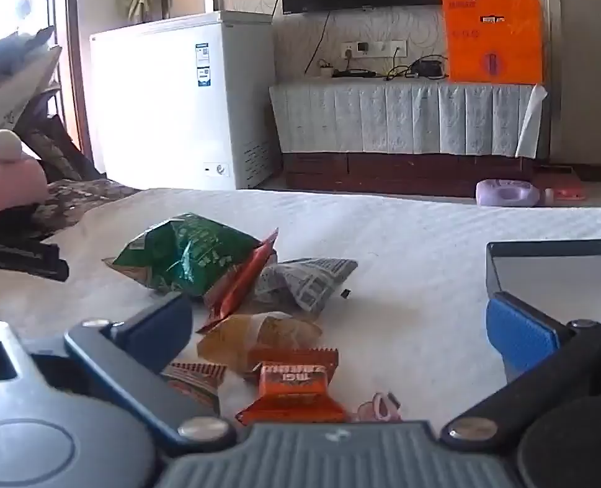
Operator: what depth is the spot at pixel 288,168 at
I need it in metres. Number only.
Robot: 2.221
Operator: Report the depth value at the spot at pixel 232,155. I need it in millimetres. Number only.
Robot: 2055
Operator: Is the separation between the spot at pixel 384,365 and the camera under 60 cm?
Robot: Yes.
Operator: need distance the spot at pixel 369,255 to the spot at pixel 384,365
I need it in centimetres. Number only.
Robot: 18.3
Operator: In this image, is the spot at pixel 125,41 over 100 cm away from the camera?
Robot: Yes.
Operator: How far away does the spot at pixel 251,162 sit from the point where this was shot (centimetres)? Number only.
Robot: 222.3
